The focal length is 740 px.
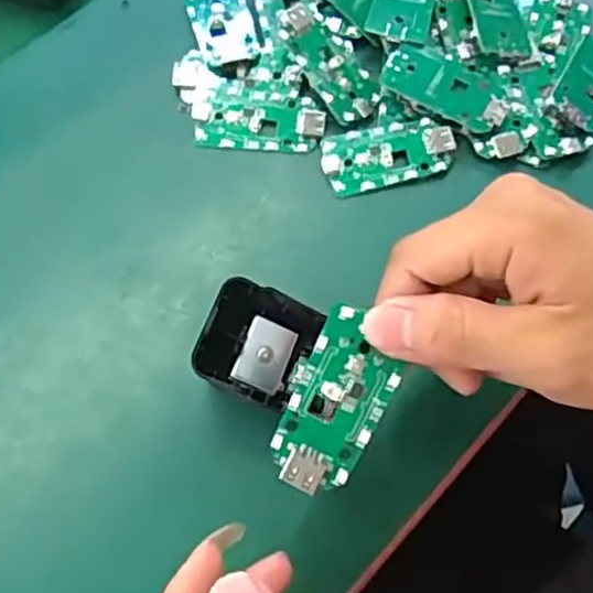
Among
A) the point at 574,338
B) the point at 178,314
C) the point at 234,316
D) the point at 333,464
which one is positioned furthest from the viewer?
the point at 178,314

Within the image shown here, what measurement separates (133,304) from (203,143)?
0.292 feet

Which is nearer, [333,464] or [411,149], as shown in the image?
[333,464]

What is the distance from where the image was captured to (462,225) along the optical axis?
0.236 m

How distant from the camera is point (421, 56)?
36.6 cm

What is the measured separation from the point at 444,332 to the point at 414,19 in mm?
205

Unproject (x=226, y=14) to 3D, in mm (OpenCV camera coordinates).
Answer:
(-37, -149, 382)

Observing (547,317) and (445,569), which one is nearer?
(547,317)

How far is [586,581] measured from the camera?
49.5 centimetres

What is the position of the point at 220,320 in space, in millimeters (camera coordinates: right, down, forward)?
(-30, 8, 294)

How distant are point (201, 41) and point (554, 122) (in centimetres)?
18.4

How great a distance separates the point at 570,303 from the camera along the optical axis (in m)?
0.229

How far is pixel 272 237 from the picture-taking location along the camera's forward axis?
351mm

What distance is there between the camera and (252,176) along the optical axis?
36.2 centimetres

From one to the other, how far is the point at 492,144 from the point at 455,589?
299 mm

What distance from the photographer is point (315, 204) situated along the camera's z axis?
35.3 centimetres

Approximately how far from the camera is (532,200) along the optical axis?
23.2 centimetres

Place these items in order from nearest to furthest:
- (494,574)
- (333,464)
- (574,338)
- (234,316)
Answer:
(574,338) → (333,464) → (234,316) → (494,574)

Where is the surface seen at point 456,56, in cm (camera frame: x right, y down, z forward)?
(8.2, -12.3, 37.0)

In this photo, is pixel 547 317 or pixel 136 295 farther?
pixel 136 295

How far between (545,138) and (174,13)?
0.203 metres

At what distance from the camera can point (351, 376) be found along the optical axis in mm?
259

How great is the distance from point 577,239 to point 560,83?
0.172 metres
